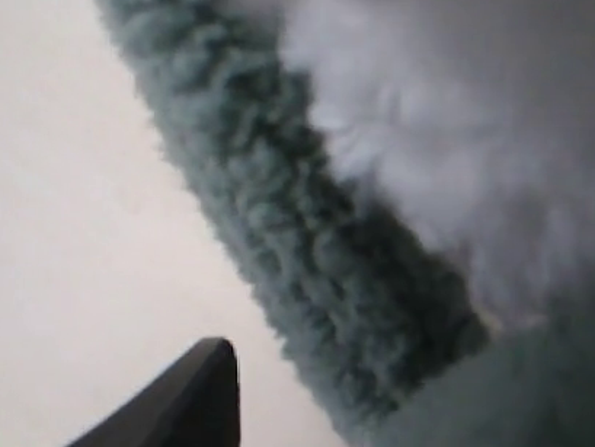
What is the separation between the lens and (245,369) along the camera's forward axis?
18.4cm

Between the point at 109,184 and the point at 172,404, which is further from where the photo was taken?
the point at 109,184

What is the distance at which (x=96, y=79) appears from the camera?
0.774 feet

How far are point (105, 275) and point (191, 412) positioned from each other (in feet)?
0.438

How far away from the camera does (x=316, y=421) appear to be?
0.169m

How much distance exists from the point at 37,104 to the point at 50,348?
3.25 inches

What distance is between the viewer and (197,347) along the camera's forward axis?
0.110 m

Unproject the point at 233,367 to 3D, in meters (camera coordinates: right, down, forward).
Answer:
(-0.009, 0.022, 0.109)

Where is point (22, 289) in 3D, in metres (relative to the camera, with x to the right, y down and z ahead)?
(-0.087, 0.021, 0.238)

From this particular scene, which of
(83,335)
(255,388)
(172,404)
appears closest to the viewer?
(172,404)

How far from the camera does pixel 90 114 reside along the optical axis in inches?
9.23

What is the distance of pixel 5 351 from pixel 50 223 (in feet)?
0.140

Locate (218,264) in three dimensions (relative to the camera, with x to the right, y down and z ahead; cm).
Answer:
(-2.1, 1.1, 19.4)

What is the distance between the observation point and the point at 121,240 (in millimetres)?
217

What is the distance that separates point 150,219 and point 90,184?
29 millimetres

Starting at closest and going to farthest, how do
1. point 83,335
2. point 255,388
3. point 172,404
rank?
point 172,404 → point 255,388 → point 83,335

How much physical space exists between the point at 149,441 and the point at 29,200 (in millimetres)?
178

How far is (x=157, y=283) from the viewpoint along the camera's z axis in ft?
0.675

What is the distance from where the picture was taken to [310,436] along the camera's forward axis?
0.556 ft

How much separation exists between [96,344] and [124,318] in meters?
0.012

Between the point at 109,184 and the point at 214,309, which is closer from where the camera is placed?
the point at 214,309

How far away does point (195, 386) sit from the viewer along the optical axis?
9.7 cm
